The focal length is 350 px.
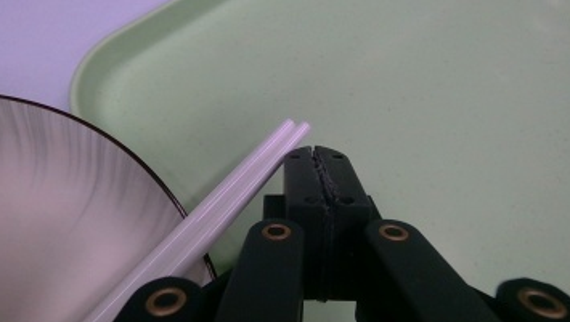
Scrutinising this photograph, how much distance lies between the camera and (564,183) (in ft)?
0.471

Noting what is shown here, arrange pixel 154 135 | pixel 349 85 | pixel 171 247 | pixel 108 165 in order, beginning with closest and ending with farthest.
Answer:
pixel 171 247 → pixel 108 165 → pixel 154 135 → pixel 349 85

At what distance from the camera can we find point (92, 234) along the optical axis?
109 mm

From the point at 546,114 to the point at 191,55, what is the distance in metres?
0.164

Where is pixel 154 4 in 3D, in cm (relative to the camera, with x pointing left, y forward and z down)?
(6.6, 17.4, -8.0)

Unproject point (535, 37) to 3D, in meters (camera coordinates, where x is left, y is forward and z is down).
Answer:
(-0.131, 0.180, -0.065)

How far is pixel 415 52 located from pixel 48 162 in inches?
6.31

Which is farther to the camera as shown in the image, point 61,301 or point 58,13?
point 58,13

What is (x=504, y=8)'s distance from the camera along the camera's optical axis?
0.618 ft

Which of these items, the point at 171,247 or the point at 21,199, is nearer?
the point at 171,247

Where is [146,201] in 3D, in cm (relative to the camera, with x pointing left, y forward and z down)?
(4.0, 10.0, 1.2)

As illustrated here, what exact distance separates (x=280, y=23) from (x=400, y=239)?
0.437 feet

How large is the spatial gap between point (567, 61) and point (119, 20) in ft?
0.736

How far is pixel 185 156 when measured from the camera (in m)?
0.134

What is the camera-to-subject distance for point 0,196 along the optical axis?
11.1 centimetres

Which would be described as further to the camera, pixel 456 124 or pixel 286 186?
pixel 456 124

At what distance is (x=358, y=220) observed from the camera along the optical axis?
0.077 meters

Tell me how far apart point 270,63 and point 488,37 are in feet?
0.377

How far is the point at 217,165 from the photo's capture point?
134 mm

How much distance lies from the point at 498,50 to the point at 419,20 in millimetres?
42

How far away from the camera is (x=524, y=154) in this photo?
0.148m

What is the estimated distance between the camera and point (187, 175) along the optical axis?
0.427 feet

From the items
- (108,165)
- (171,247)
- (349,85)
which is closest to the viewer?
(171,247)
